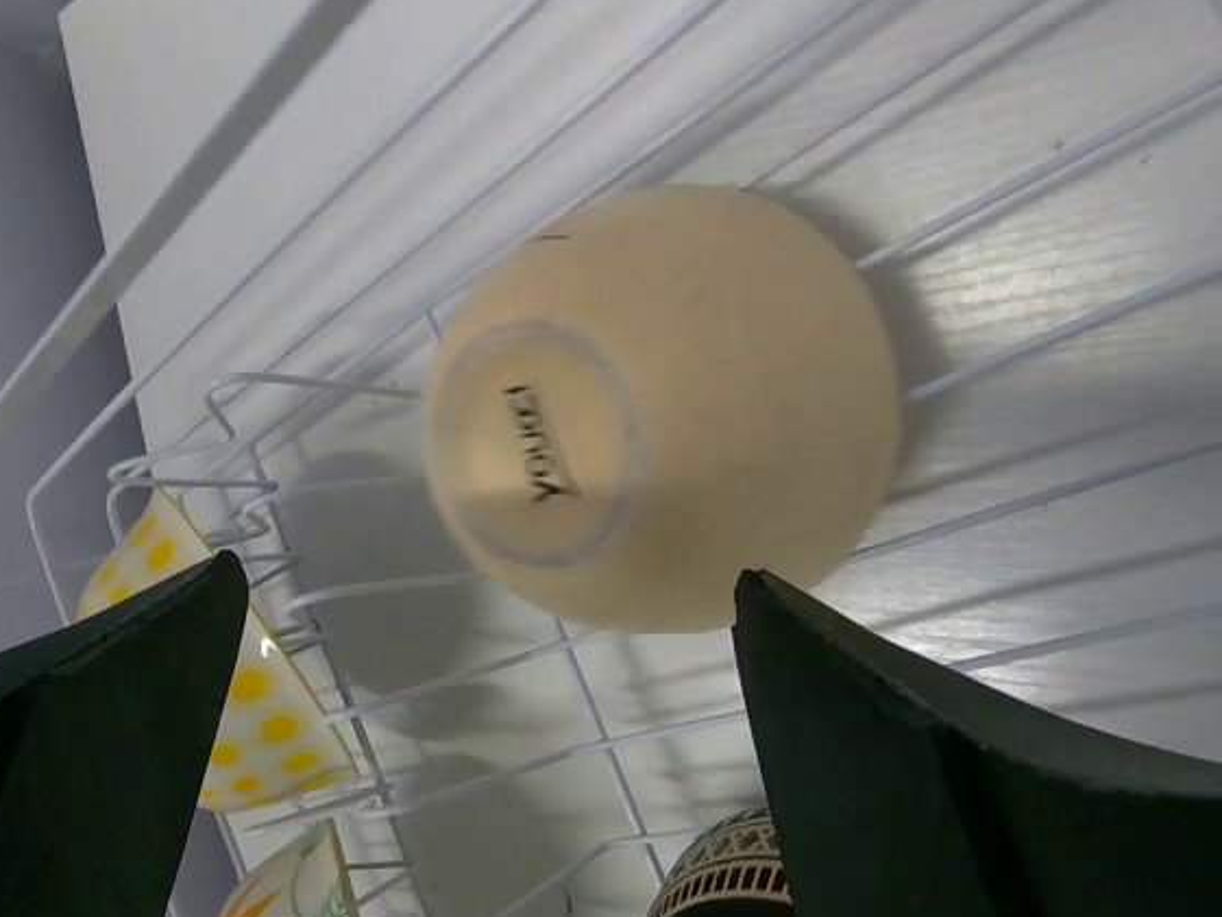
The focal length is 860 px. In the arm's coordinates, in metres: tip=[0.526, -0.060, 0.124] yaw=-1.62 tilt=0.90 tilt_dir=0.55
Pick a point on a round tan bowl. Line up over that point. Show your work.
Round tan bowl: at (663, 410)
Spot straight below the gripper: (573, 551)
Error right in the image ≈ 0.017 m
Error up in the image ≈ 0.030 m
Image right, in the arm's axes = (cos(yaw), sin(yaw)) = (cos(-1.62), sin(-1.62)) = (-0.049, -0.999)
Image up, in the arm's axes = (-sin(yaw), cos(yaw)) = (0.999, -0.049)
Move = error right × image right + error up × image up = 0.017 × (-0.049, -0.999) + 0.030 × (0.999, -0.049) = (0.029, -0.018) m
Goal = tip + move = (0.526, -0.060) + (0.029, -0.018) = (0.555, -0.078) m
Distance to move = √(0.029² + (-0.018)²) = 0.034 m
Lined up to begin with (within 0.02 m)? 0.034 ≥ 0.02, so no
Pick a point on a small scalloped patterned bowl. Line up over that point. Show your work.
Small scalloped patterned bowl: at (275, 750)
Spot straight below the gripper: (573, 551)
Error right in the image ≈ -0.104 m
Error up in the image ≈ -0.077 m
Image right, in the arm's axes = (cos(yaw), sin(yaw)) = (cos(-1.62), sin(-1.62)) = (-0.049, -0.999)
Image up, in the arm's axes = (-sin(yaw), cos(yaw)) = (0.999, -0.049)
Move = error right × image right + error up × image up = -0.104 × (-0.049, -0.999) + (-0.077) × (0.999, -0.049) = (-0.072, 0.108) m
Goal = tip + move = (0.526, -0.060) + (-0.072, 0.108) = (0.454, 0.048) m
Distance to move = √((-0.072)² + 0.108²) = 0.130 m
Lined up to begin with (within 0.02 m)? 0.130 ≥ 0.02, so no
